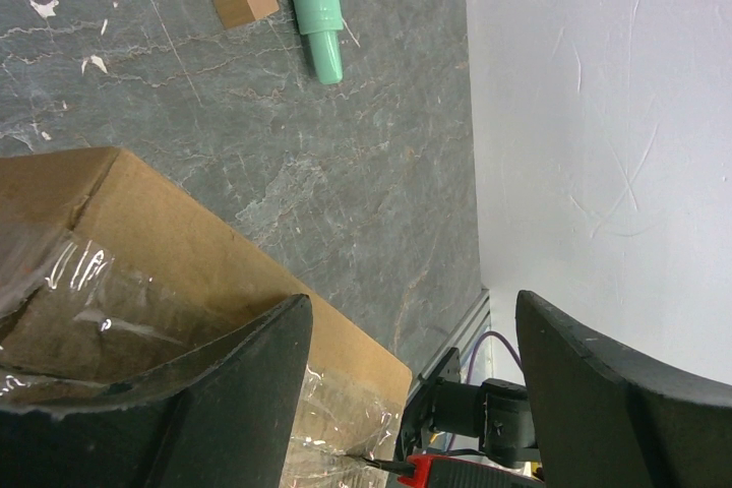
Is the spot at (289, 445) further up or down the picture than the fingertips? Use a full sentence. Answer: The spot at (289, 445) is further down in the picture.
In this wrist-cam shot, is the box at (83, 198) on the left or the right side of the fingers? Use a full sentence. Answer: Relative to the gripper, the box at (83, 198) is on the left.
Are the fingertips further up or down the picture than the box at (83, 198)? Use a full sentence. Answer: In the picture, the fingertips appear further down.
